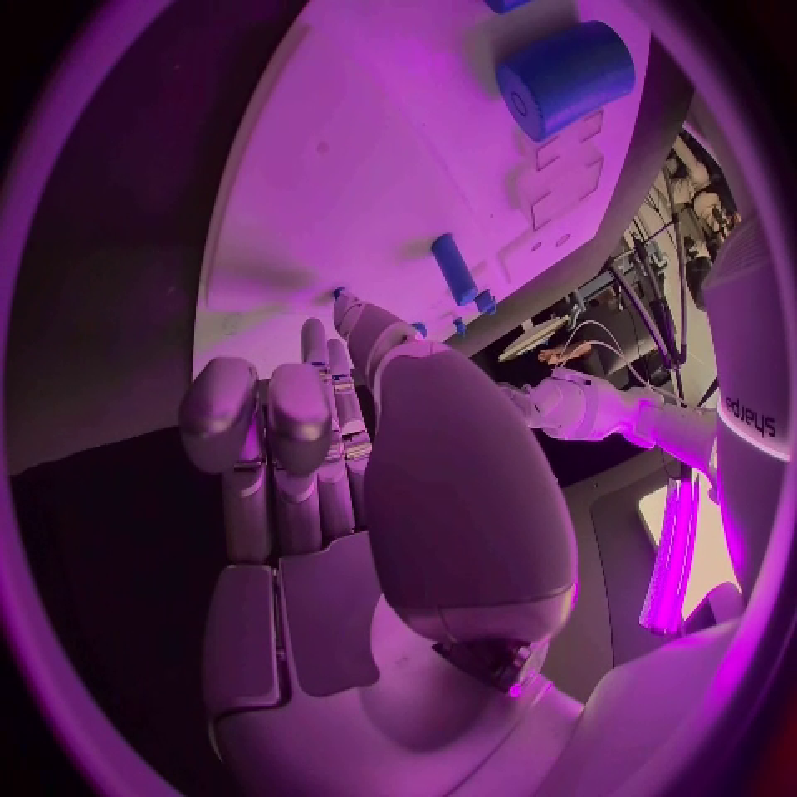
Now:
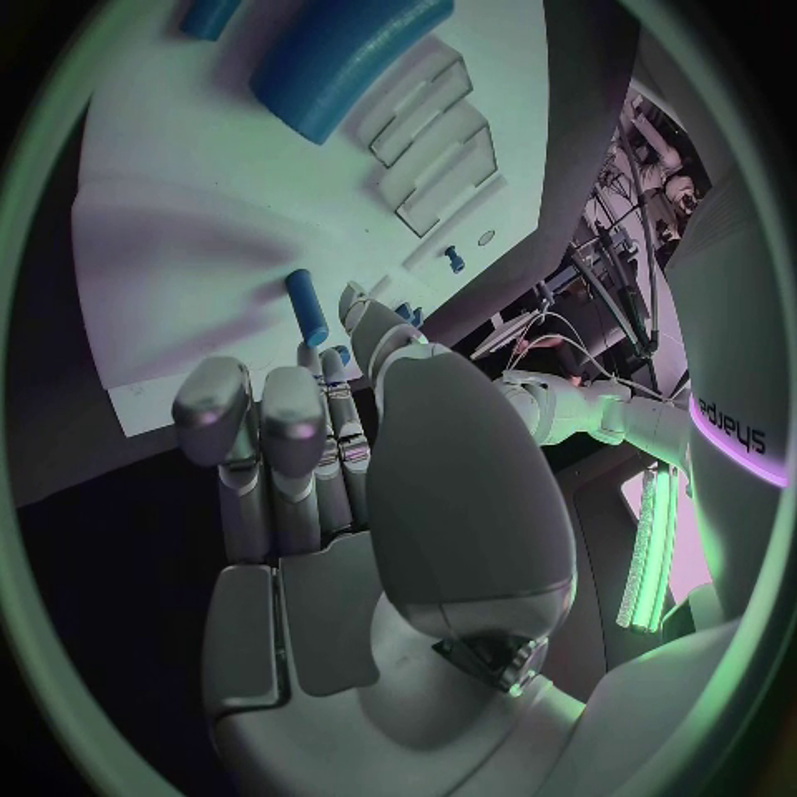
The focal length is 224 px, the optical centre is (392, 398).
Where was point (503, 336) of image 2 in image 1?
[532, 339]
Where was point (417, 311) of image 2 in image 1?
[493, 298]
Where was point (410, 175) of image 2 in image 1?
[549, 180]
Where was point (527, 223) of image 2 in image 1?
[589, 232]
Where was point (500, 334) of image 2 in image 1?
[530, 337]
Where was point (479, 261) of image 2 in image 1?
[548, 260]
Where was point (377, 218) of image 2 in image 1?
[504, 207]
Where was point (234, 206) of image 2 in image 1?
[425, 152]
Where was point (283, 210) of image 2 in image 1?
[453, 174]
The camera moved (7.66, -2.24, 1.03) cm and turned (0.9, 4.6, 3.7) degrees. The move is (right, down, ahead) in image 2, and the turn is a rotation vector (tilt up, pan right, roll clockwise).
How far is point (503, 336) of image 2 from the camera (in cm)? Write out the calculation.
Same point in image 1: (532, 339)
Lens distortion: too large to triangulate
Depth ≈ 150.7 cm
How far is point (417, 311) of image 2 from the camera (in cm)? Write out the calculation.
Same point in image 1: (493, 298)
Lens distortion: too large to triangulate
Depth ≈ 28.6 cm
